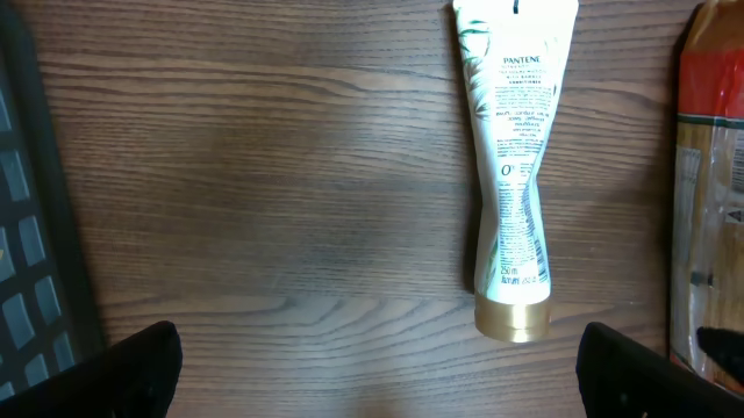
Which horizontal and vertical shift centers the end effector on the white Pantene tube?
(A) left: 8.4 cm and up: 6.8 cm
(B) right: 8.4 cm and down: 6.8 cm
(C) right: 8.4 cm and up: 6.8 cm
(D) left: 8.4 cm and down: 6.8 cm
(C)
Along the approach direction, how far must the gripper still advance to reach the white Pantene tube?
(A) 17.4 cm
(B) 28.0 cm
(A)
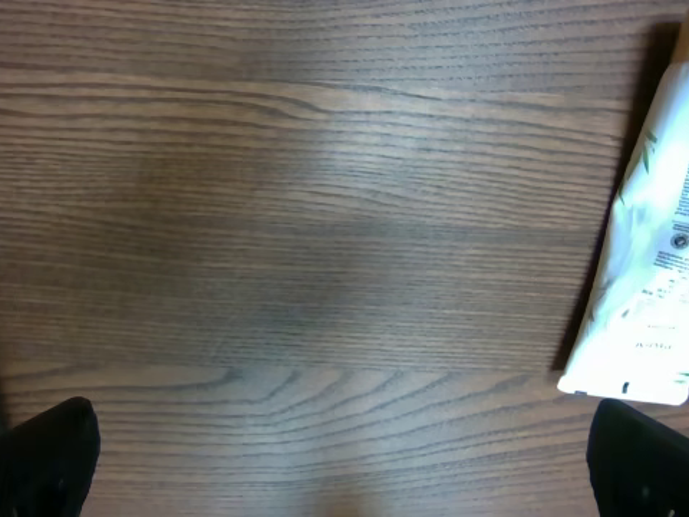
Along the approach direction, how far must the gripper still advance to reach the tube?
(A) 7.6 cm
(B) 15.3 cm
(B)
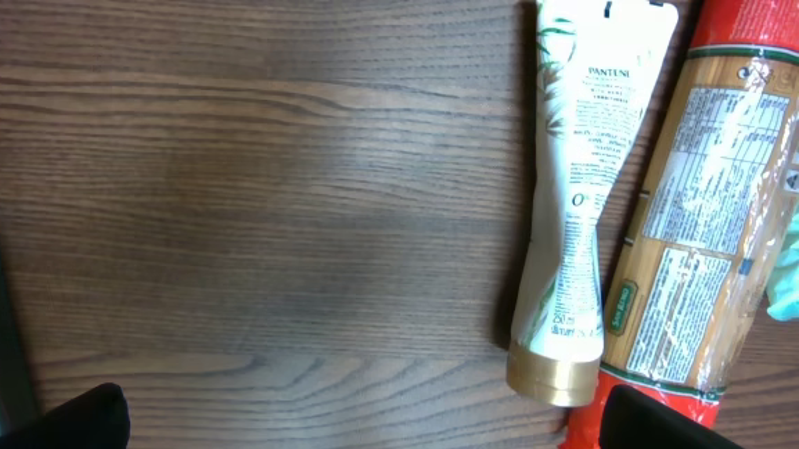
Along the approach direction, how far must the gripper still advance to reach the white Pantene tube?
(A) 17.3 cm
(B) 29.4 cm
(C) 10.2 cm
(D) 6.0 cm
(A)
